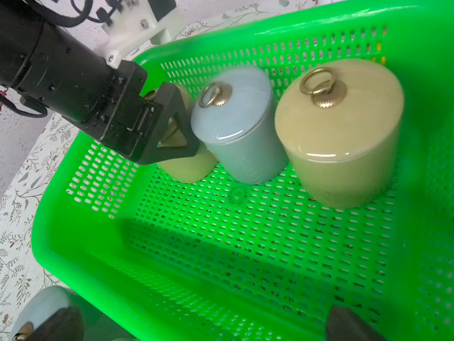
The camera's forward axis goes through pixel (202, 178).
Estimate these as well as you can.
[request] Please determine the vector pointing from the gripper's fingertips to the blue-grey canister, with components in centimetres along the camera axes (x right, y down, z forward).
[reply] (2.6, -10.0, 13.1)
